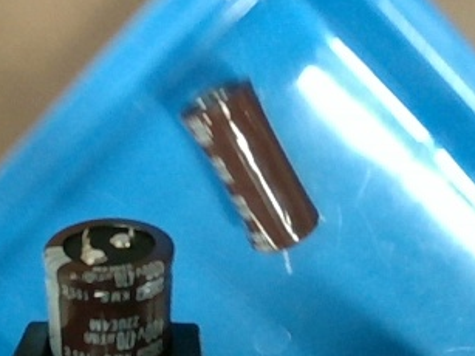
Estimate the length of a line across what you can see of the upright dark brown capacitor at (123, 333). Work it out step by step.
Actual span ≈ 2.7 cm
Edge pixels: (50, 333), (167, 333)
Apparent span = 167 − 50 = 117 px
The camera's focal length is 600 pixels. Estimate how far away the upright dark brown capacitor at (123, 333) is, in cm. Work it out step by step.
Distance from the camera = focal length × actual span / apparent span = 600 × 2.7 / 117 = 13.8 cm
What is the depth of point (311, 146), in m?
0.236
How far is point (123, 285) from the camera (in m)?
0.127
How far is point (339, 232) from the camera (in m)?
0.245
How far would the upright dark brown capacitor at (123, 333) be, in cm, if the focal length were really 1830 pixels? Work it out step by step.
Distance from the camera = focal length × actual span / apparent span = 1830 × 2.7 / 117 = 42.2 cm
